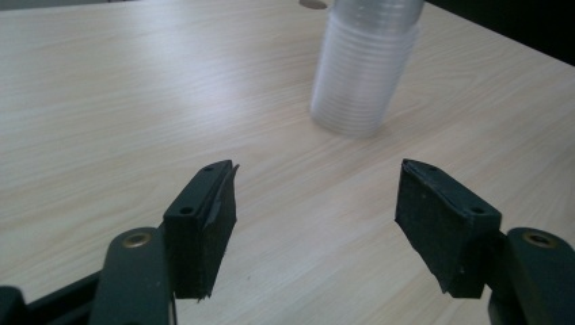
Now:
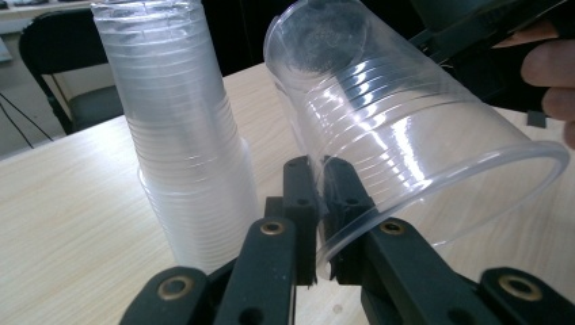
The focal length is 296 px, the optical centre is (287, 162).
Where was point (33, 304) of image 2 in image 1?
[196, 107]
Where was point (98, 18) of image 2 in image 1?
out of view
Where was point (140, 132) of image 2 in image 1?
out of view
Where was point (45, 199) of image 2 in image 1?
[185, 40]
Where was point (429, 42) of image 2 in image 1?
moved
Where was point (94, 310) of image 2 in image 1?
[243, 125]
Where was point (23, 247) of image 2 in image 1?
[177, 68]
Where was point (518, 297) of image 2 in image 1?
on the gripper
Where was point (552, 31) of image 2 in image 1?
out of view
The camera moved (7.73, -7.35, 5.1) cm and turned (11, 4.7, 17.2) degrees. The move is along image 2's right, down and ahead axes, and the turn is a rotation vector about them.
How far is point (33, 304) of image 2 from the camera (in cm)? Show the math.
Match in image 1: (196, 107)
Lens distortion: small
With the camera's turn undone = (196, 107) rotated by (-11, -4.7, -17.2) degrees = (166, 196)
Shift in x = 166 - 33 = 133 px
Pixels from centre = 166 - 287 = -121 px
Depth = (focal length * move right - pixels from centre * move ahead) / shift = (296 * 7.73 - (-121) * 5.1) / 133 = (2288.08 - (-617.1)) / 133 = 2905.18 / 133 = 21.8 cm
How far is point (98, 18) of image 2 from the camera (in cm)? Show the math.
Match in image 1: out of view, so can't triangulate
Estimated depth ≈ 13.0 cm
